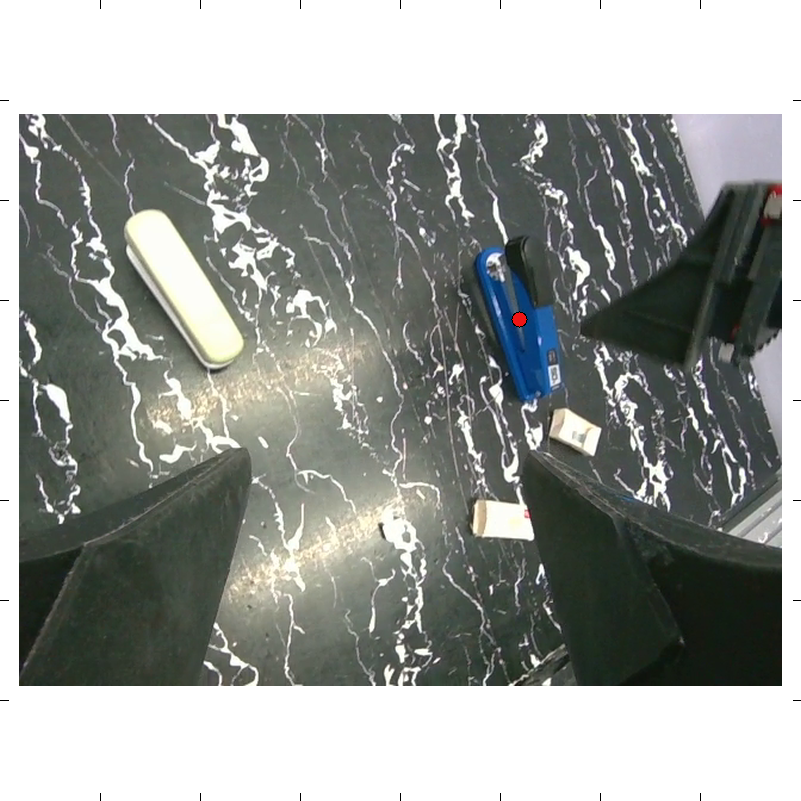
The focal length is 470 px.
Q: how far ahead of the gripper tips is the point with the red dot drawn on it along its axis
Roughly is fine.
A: 26 cm.
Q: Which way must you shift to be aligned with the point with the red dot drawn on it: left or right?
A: Right.
